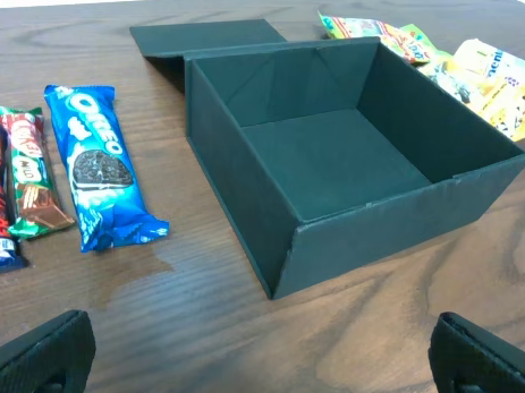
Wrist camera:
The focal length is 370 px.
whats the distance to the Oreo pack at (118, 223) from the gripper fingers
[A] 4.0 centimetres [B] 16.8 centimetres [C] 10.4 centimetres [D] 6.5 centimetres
[B] 16.8 centimetres

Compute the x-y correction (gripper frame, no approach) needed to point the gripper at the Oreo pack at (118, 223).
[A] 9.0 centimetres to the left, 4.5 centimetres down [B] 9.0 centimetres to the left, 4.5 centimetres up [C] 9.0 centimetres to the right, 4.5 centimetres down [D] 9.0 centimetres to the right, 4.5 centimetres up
[A] 9.0 centimetres to the left, 4.5 centimetres down

